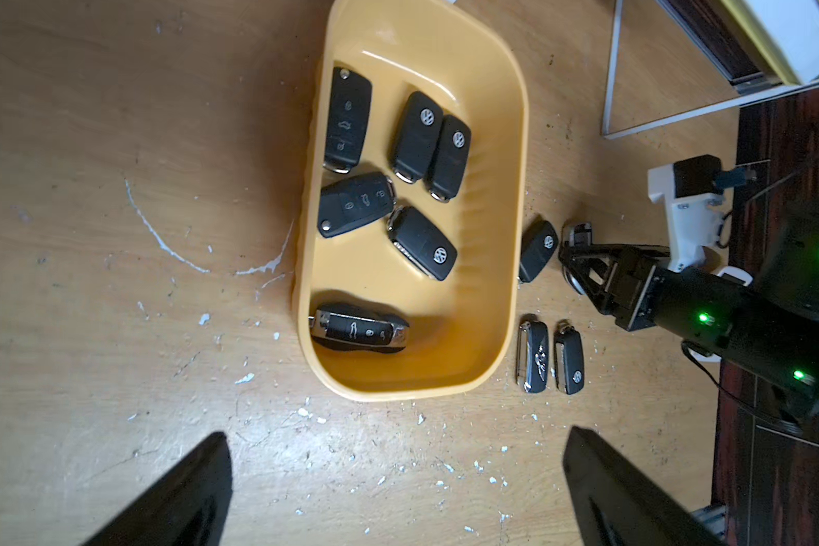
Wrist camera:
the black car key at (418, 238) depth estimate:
11.1 in.
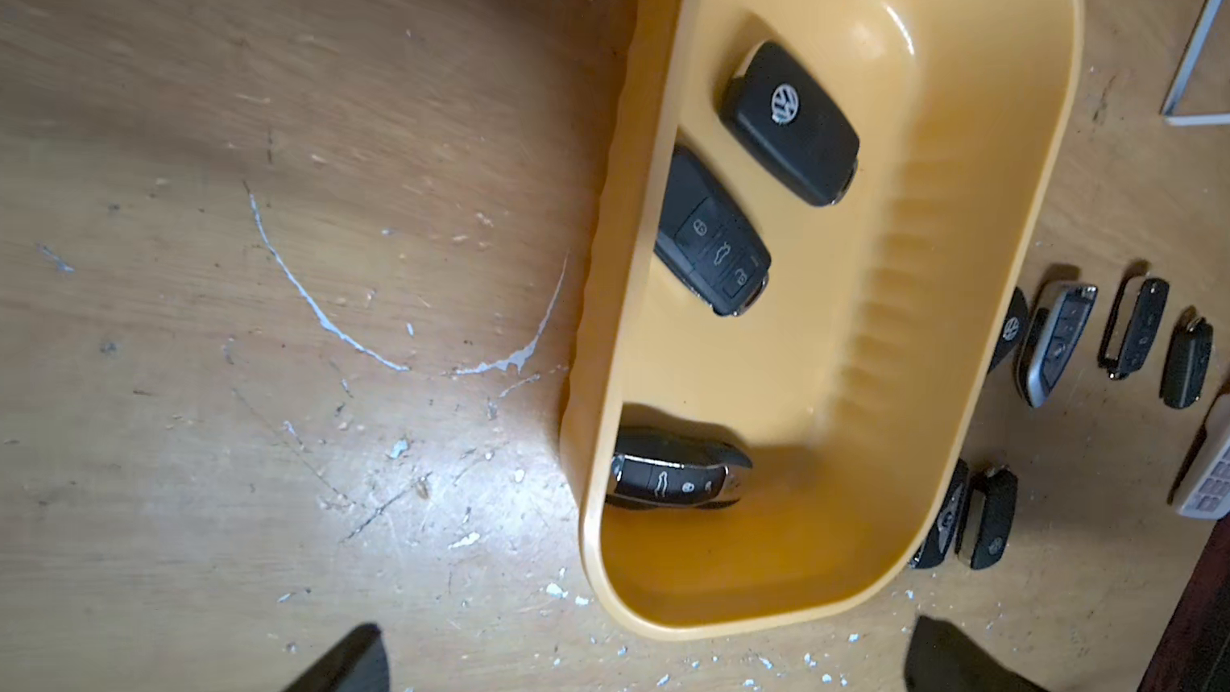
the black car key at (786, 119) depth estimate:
8.4 in.
